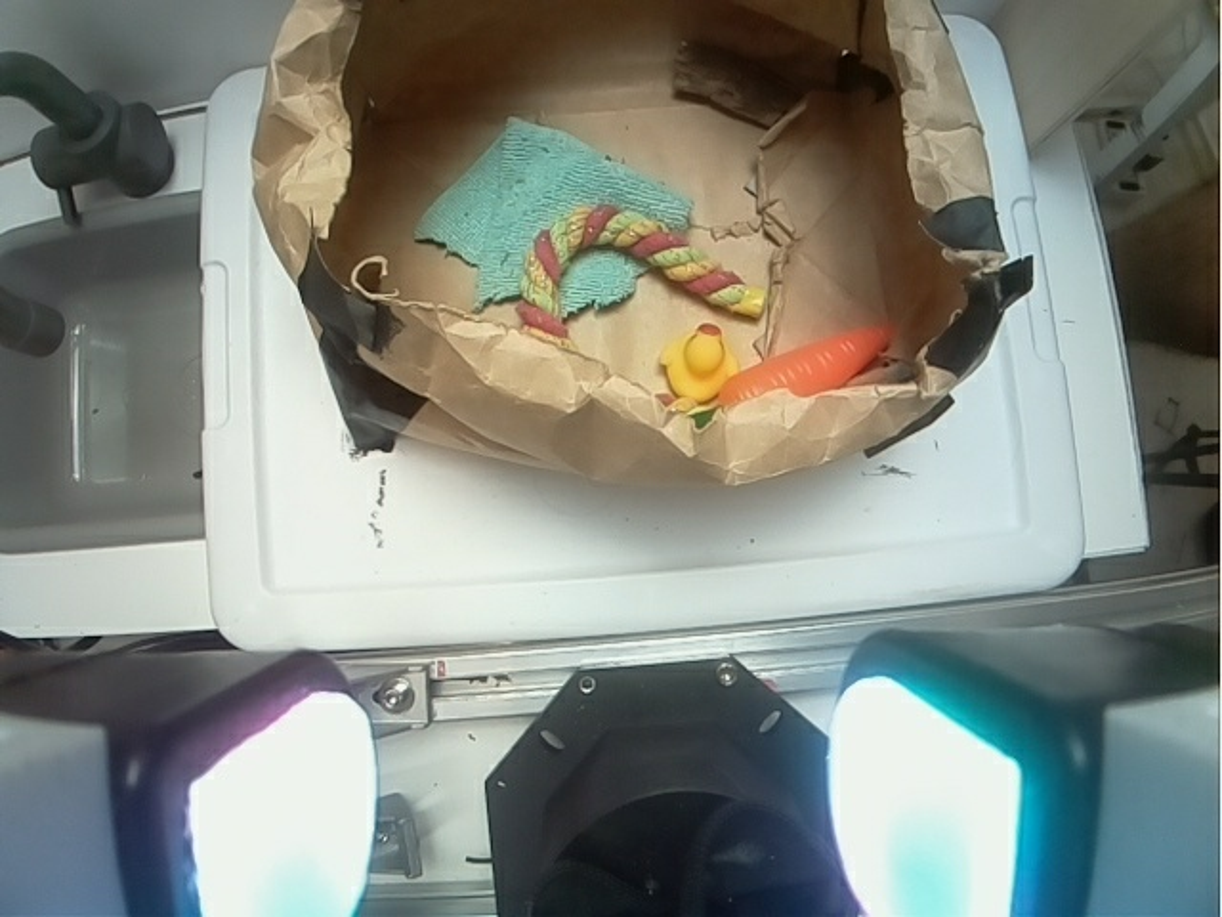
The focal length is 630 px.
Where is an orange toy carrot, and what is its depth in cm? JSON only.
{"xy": [814, 363], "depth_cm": 26.5}
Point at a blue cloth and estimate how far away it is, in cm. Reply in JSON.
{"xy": [545, 218], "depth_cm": 28.9}
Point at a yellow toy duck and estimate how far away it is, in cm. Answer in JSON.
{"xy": [701, 363], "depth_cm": 27.6}
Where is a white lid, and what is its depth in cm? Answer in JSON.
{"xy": [629, 537], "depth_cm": 28.5}
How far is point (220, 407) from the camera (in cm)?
29.4
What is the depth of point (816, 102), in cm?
29.2
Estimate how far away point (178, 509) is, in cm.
31.8
